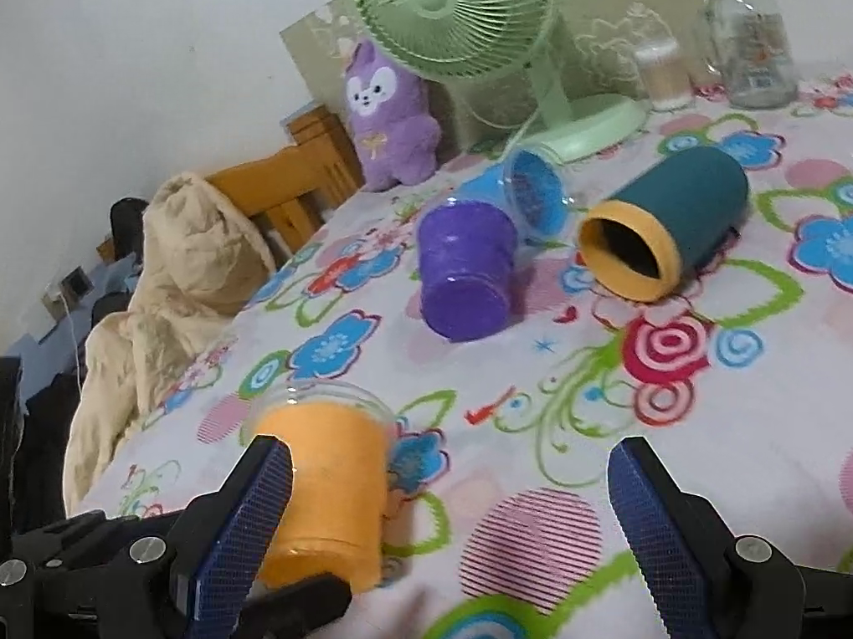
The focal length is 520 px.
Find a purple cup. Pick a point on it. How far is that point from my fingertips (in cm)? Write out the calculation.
Where the fingertips would meet: at (453, 452), depth ≈ 12.9 cm
Purple cup: at (464, 241), depth ≈ 31.6 cm
Ahead = object depth - fingertip depth = 31.6 - 12.9 = 18.7 cm
Right of the fingertips ≈ 0.8 cm
Down from the fingertips ≈ -7.9 cm
Straight-line distance = sqrt(ahead^2 + right^2 + down^2) = sqrt(18.7^2 + 0.8^2 + (-7.9)^2) = 20.3 cm
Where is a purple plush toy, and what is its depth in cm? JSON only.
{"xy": [394, 131], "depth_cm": 65.0}
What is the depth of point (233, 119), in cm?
85.1
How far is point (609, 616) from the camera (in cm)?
15.2
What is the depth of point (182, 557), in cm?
6.9
